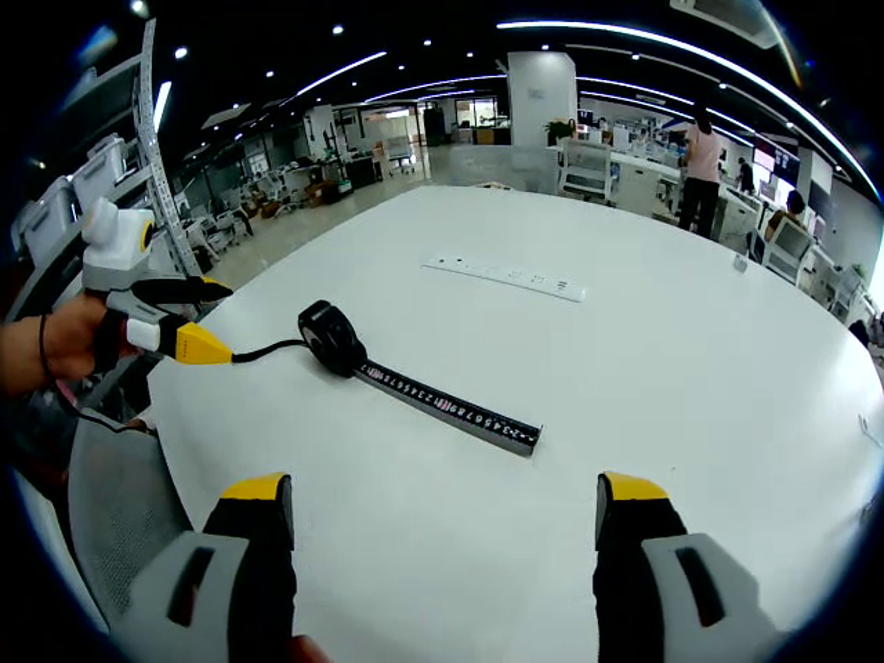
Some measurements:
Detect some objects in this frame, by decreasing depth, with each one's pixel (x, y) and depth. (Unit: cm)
- white office chair: [398, 149], 479.0 cm
- white office chair: [620, 134], 380.4 cm
- white office chair: [228, 228], 331.3 cm
- green potted plant: [555, 130], 282.6 cm
- white office chair: [586, 170], 228.7 cm
- gray mesh chair: [520, 169], 97.3 cm
- white power strip: [522, 278], 48.5 cm
- black tape measure: [325, 329], 32.1 cm

